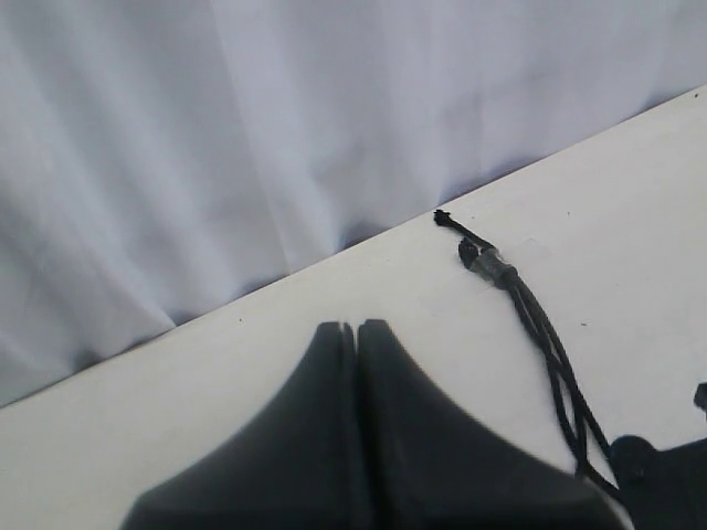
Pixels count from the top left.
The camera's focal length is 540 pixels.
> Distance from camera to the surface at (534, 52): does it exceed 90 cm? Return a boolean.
false
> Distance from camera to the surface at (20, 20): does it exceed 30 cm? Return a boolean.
true
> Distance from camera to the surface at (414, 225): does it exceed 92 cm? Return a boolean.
false
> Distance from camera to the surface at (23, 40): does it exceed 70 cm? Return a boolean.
false
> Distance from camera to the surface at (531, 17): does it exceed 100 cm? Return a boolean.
false
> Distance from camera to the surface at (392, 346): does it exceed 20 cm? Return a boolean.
false
